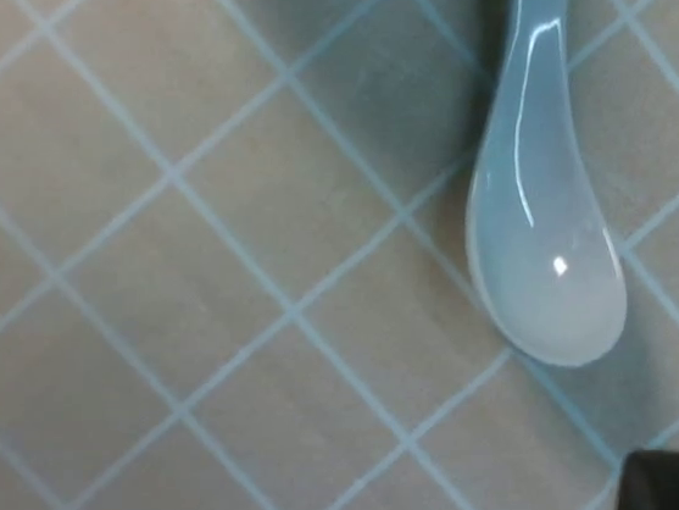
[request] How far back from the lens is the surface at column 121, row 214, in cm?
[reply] Maybe 28.2 centimetres.
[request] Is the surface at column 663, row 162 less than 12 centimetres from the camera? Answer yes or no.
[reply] No.
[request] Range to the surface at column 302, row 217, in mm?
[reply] 290 millimetres from the camera.
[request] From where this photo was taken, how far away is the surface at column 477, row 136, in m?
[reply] I'd estimate 0.295 metres.
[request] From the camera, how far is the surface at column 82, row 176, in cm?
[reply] The depth is 28.0 centimetres.
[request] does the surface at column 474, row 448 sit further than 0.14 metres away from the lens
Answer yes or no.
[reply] Yes.
